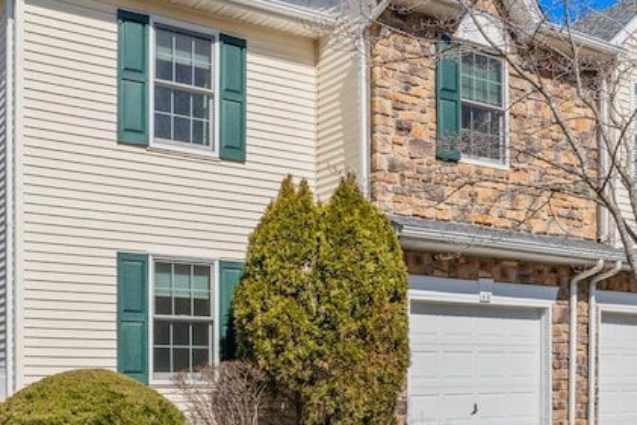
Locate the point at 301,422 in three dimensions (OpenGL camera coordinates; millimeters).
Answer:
(-190, -2401, -10569)

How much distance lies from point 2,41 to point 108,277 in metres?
3.04

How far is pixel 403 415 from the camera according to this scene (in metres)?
11.0

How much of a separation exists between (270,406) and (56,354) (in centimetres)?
275

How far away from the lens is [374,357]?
33.4 feet

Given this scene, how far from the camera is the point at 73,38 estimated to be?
34.9ft

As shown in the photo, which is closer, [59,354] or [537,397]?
[59,354]

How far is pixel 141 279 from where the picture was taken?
1077cm

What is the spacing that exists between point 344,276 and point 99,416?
3149mm

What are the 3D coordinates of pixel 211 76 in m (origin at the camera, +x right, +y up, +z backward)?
(-1.35, 1.71, -11.63)

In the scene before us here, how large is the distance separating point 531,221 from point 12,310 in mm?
7062

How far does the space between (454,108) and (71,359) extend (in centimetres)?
593

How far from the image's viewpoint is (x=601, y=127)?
763 cm

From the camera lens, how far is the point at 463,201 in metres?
12.5

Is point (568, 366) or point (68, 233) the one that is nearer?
point (68, 233)

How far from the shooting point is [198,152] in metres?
11.5

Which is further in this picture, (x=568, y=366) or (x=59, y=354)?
(x=568, y=366)

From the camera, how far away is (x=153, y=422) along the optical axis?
8.92m

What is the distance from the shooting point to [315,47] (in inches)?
505

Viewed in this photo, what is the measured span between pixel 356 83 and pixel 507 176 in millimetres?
2641

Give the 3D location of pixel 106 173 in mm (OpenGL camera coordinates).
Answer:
(-2480, 462, -10743)
